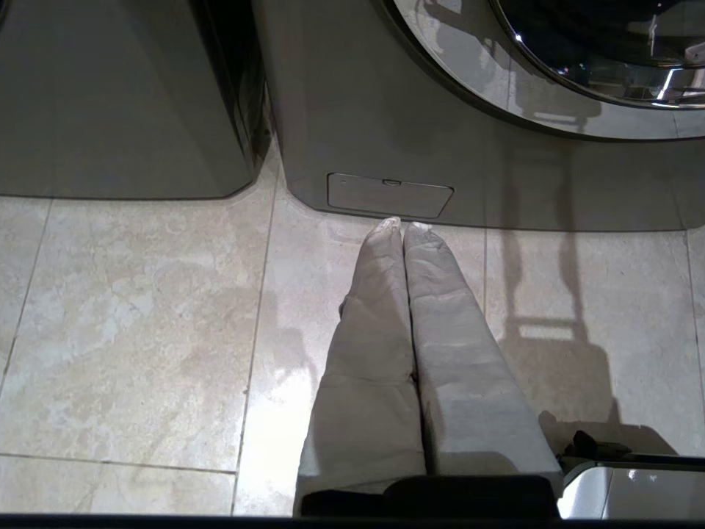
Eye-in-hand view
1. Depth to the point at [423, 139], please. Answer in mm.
I'd estimate 510mm.
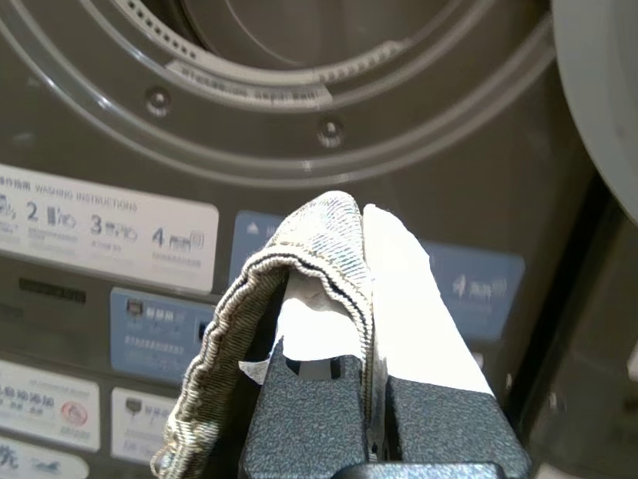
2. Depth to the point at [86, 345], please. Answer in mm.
I'd estimate 549mm.
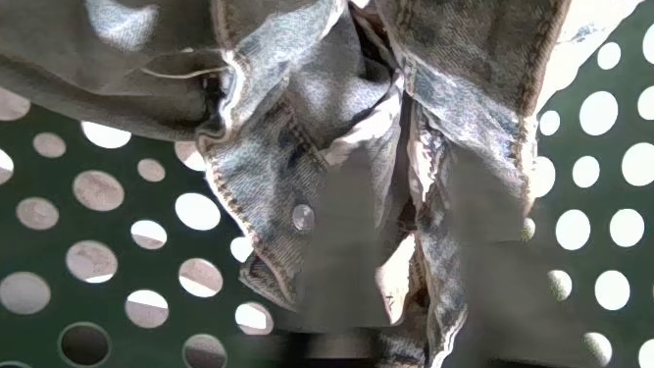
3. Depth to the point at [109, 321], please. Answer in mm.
I'd estimate 210mm.
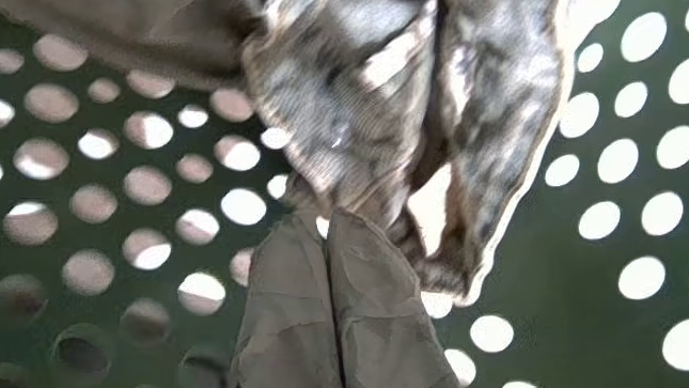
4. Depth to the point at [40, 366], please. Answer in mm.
I'd estimate 183mm.
